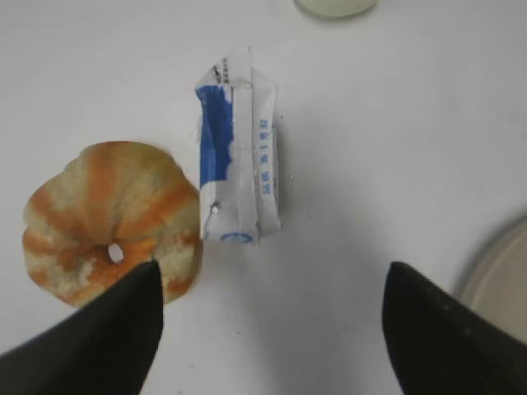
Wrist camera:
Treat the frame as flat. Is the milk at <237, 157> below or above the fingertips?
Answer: above
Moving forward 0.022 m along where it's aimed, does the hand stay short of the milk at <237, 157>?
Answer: yep
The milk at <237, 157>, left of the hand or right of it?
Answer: left
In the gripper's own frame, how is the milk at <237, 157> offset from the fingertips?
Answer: left 0.013 m, up 0.026 m and forward 0.050 m
